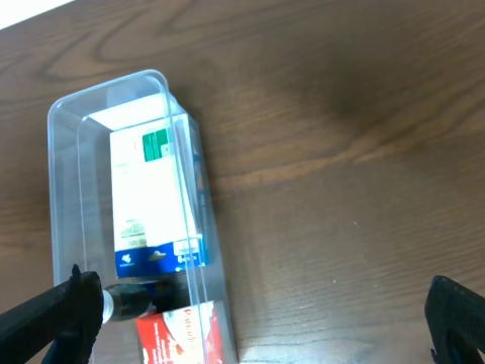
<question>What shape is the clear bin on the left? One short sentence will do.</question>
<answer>It is a long, narrow rectangle with rounded corners.</answer>
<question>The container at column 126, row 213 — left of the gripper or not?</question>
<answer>Yes.</answer>
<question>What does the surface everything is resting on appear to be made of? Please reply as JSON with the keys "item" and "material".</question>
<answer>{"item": "surface", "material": "wood or a wood-grain finish"}</answer>
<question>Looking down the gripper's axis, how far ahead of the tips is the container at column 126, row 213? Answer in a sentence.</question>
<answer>Looking down the gripper's axis, the fingertips are behind the container at column 126, row 213 by 23.7cm.</answer>
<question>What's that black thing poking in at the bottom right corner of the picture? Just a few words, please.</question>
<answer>A gripper finger</answer>
